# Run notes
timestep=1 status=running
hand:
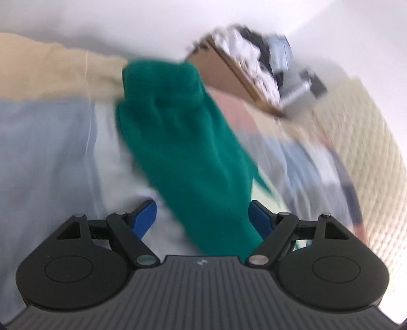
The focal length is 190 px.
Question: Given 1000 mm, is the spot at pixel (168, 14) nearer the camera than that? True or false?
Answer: True

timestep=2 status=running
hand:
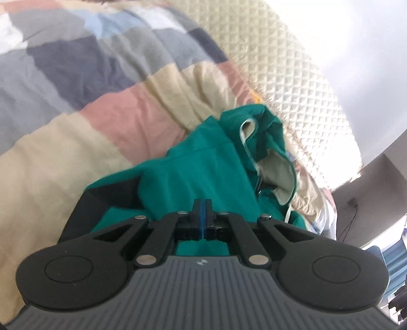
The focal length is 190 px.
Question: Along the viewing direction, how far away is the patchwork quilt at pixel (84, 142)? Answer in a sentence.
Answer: The depth of the patchwork quilt at pixel (84, 142) is 199 mm.

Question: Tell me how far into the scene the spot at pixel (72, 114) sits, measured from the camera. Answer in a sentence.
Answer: The distance between the lens and the spot at pixel (72, 114) is 202 mm.

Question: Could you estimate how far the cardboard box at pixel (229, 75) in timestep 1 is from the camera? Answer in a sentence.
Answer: From where the picture was taken, the cardboard box at pixel (229, 75) in timestep 1 is about 773 mm away.

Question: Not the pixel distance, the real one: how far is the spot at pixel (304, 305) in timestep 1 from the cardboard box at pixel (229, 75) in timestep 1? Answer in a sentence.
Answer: The estimated distance from the cardboard box at pixel (229, 75) in timestep 1 to the spot at pixel (304, 305) in timestep 1 is 843 mm.

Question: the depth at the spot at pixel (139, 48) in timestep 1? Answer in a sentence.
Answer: In camera coordinates, the spot at pixel (139, 48) in timestep 1 has a depth of 740 mm.

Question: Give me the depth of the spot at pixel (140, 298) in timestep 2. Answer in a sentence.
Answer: Along the camera's viewing axis, the spot at pixel (140, 298) in timestep 2 is 41 mm out.

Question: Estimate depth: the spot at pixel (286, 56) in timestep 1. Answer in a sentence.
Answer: Judging by eye, the spot at pixel (286, 56) in timestep 1 is 877 mm from the camera.

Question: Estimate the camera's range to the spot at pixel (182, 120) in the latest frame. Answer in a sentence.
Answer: The spot at pixel (182, 120) in the latest frame is at a depth of 412 mm.

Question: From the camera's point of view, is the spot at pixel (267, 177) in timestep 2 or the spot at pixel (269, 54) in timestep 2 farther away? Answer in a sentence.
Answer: Of the spot at pixel (269, 54) in timestep 2 and the spot at pixel (267, 177) in timestep 2, the camera is farther from the spot at pixel (269, 54) in timestep 2.

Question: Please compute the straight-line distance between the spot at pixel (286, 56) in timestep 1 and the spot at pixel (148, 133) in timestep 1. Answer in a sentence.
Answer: From the spot at pixel (286, 56) in timestep 1 to the spot at pixel (148, 133) in timestep 1 it is 1006 mm.

